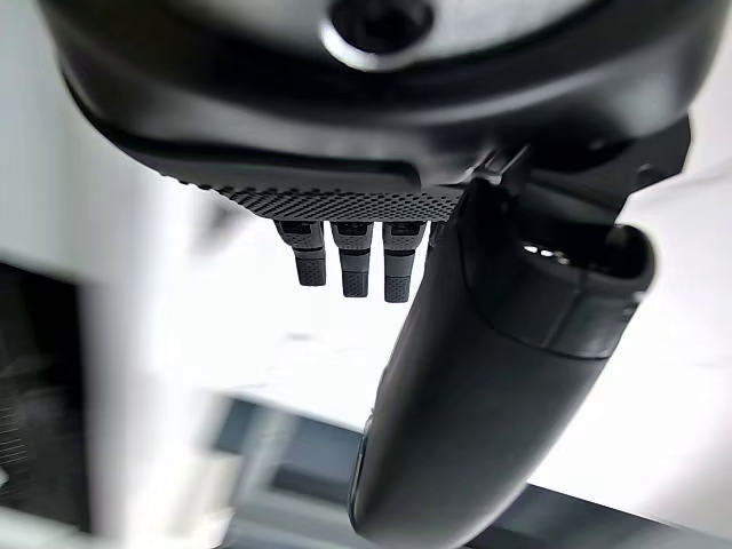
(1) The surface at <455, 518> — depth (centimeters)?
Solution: about 8.4 centimeters
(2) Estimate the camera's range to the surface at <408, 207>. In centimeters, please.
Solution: about 9.2 centimeters
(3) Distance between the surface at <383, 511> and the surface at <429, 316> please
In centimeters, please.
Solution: about 5.8 centimeters
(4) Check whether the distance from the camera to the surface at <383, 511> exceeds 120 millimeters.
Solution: no
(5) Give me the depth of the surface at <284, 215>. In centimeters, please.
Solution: about 9.6 centimeters
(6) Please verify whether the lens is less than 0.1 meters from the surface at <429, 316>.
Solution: yes
